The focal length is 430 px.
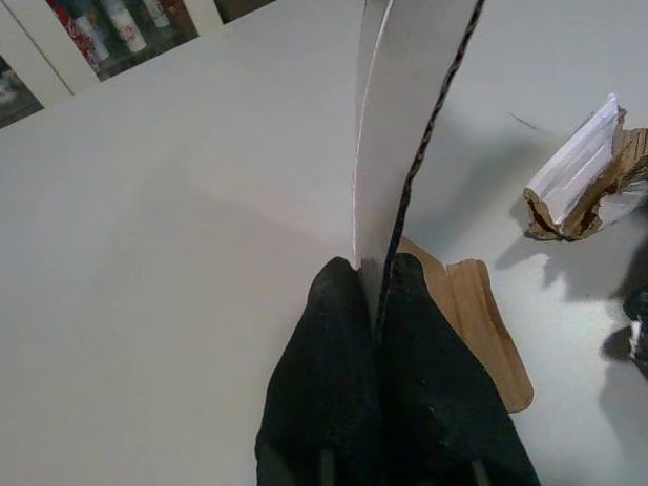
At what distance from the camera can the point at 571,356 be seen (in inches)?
6.71

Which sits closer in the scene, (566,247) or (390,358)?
(390,358)

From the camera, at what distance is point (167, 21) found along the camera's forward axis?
0.875 m

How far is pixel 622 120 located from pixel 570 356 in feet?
0.393

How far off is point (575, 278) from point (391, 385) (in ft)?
0.561

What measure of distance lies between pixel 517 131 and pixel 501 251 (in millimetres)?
103

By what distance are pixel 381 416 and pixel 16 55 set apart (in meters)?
0.964

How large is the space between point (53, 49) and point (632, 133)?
920 millimetres

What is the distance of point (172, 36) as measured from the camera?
89.1 centimetres

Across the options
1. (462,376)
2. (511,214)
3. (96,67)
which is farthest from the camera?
(96,67)

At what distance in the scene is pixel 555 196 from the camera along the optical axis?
19.7cm

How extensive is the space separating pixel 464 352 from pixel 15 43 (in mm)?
961

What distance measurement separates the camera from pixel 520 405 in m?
0.159

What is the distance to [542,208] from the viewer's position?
195mm

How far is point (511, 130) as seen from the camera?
0.275m

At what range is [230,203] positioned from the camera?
0.291m

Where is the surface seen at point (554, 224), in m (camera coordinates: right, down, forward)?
(0.108, -0.009, 0.198)

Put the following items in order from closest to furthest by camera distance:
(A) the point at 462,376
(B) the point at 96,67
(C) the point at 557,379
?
(A) the point at 462,376, (C) the point at 557,379, (B) the point at 96,67

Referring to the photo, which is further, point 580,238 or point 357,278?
point 580,238

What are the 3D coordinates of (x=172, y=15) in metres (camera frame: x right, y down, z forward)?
(-0.314, -0.473, 0.874)

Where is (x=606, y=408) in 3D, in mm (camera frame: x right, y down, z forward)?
(104, 61, 155)

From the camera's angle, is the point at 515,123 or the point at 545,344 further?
the point at 515,123

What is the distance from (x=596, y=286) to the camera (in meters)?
0.191
